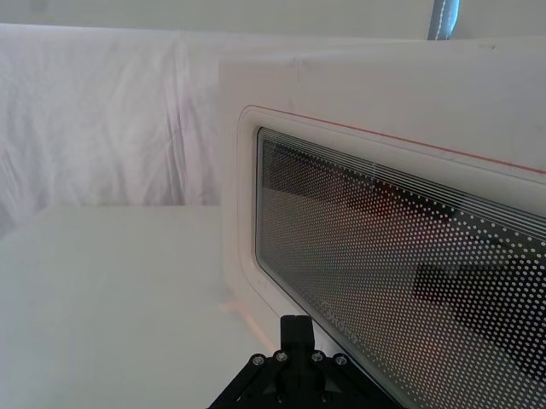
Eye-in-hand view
Query: How far back from the surface at column 375, row 146 is the surface at column 22, row 377 along the optical axis?
Result: Depth difference is 11.9 centimeters.
Query: In this picture, how far from the camera is the surface at column 78, row 373?
Result: Approximately 29.1 centimeters.
Query: Is the surface at column 97, row 152 or the surface at column 148, row 299 the nearer one?
Result: The surface at column 148, row 299.
Query: Estimate how far from the lens the surface at column 128, row 84 is.
Result: The surface at column 128, row 84 sits about 61.1 centimeters away.
